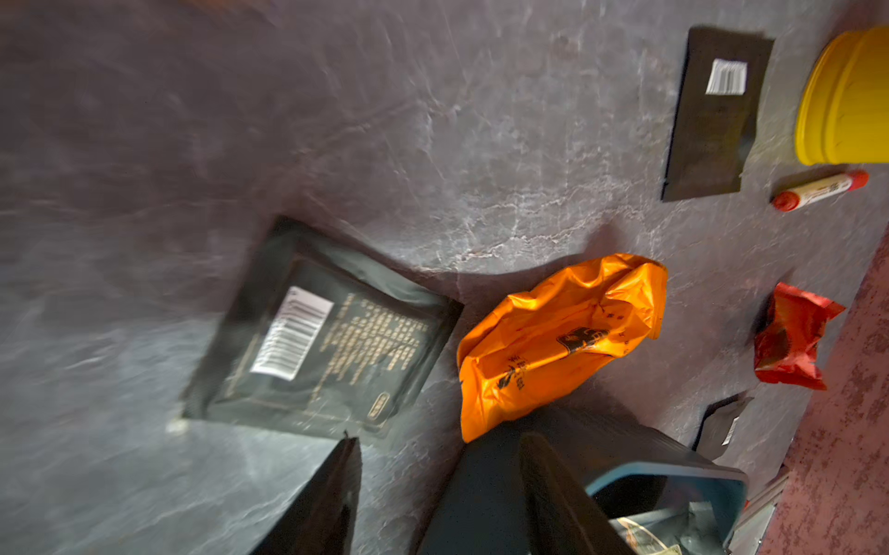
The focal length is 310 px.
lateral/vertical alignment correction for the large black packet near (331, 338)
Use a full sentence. In the plane perpendicular to the gripper's axis, the tool must move to align with the large black packet near (331, 338) by 46 millimeters to the left and 6 millimeters up.
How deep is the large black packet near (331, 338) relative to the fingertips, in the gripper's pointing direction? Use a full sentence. Measured along the approach axis, the fingertips are short of the large black packet near (331, 338) by 44 millimeters.
